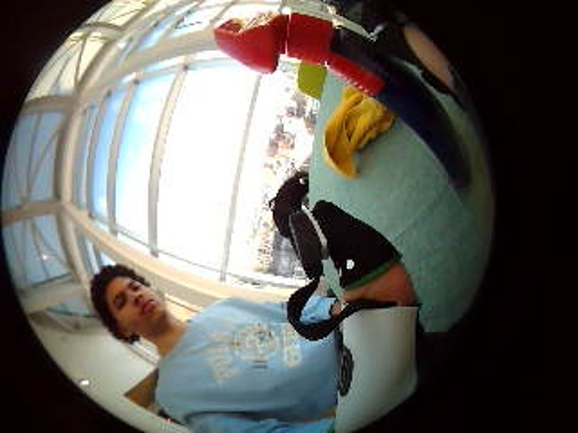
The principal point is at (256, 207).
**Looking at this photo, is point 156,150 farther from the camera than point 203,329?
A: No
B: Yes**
B

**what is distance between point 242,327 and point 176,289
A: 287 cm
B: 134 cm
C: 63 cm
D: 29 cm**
B

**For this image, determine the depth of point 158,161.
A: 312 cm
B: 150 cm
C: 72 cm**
B

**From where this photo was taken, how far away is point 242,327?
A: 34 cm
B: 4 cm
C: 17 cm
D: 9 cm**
A

